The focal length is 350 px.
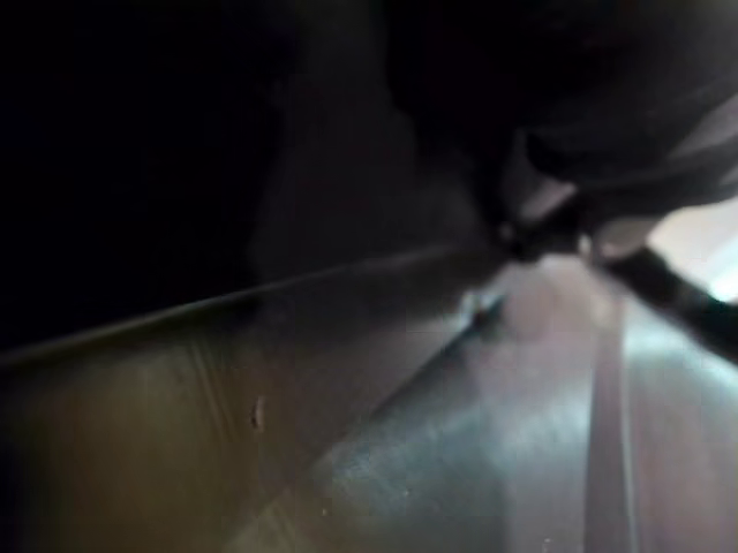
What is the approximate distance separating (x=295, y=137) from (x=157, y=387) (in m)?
0.07

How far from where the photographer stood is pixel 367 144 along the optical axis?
11.1cm

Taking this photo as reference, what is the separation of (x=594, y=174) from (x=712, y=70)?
49 mm

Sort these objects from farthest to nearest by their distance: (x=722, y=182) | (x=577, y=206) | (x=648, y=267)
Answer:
(x=648, y=267) → (x=577, y=206) → (x=722, y=182)

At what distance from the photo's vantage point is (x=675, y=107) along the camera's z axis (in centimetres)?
10.4

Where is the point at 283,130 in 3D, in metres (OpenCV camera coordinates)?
(-0.029, -0.046, 0.102)

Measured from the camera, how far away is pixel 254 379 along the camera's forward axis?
10.2cm

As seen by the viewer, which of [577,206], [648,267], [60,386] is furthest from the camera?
[648,267]

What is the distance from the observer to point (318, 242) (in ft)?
0.36

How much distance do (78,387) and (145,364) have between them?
0.01 meters

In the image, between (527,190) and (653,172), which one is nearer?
(653,172)

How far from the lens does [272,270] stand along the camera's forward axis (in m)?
0.10

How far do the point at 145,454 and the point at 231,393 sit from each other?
22mm

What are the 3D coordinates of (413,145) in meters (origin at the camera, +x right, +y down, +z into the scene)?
(0.012, -0.051, 0.126)

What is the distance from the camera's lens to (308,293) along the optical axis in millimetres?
116

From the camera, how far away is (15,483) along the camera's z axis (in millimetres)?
63

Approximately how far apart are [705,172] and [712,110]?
0.02 meters

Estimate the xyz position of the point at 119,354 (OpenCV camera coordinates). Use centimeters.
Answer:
(-5.8, 1.5, 7.7)

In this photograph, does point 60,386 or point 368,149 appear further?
point 368,149

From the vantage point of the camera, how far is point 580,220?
130 mm

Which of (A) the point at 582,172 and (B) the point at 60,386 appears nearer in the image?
(B) the point at 60,386

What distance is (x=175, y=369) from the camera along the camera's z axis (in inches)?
3.26

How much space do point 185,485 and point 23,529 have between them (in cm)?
2.9
